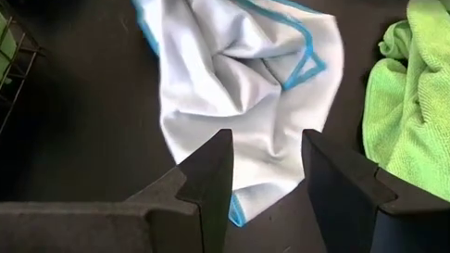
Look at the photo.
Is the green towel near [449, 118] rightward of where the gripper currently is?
yep
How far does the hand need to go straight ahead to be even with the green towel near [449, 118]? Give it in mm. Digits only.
114
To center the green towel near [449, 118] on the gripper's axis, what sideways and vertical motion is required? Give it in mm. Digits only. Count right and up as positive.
151, -45
